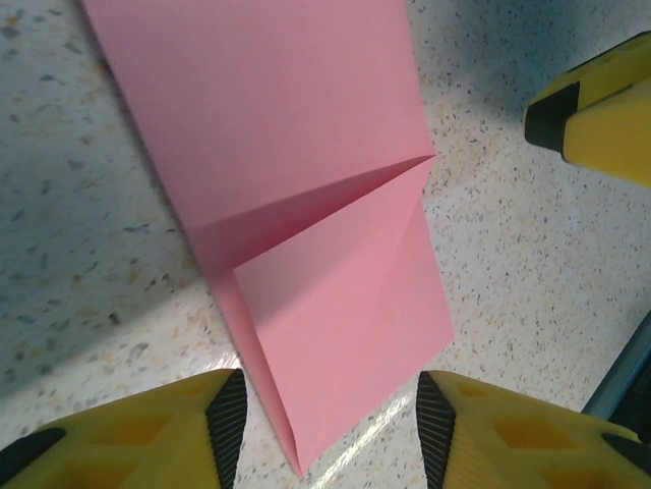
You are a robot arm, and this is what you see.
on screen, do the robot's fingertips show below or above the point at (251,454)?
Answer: above
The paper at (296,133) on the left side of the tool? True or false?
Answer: true
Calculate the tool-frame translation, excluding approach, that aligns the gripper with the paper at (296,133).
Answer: 1.3 cm left, 4.4 cm up
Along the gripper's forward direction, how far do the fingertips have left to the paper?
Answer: roughly 7.3 cm
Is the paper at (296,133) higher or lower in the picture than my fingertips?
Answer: higher
